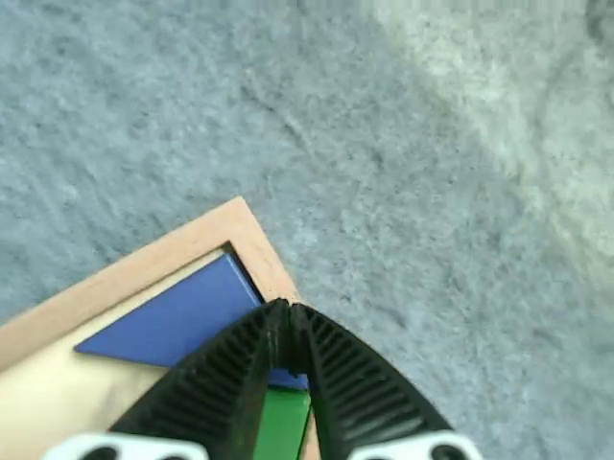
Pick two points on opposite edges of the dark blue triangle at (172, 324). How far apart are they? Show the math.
Actual span ≈ 3.9 cm
Edges: (120, 358), (245, 280)
Span in the image = √((245 - 120)² + (358 - 280)²) = 147 px
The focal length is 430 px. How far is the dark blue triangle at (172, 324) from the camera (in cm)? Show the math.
Distance from the camera = focal length × actual span / span in the image = 430 × 3.9 / 147 = 11.4 cm
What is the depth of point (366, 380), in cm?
9.2
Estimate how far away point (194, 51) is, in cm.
13.6
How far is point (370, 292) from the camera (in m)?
0.141
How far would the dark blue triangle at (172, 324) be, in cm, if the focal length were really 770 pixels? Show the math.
Distance from the camera = focal length × actual span / span in the image = 770 × 3.9 / 147 = 20.4 cm
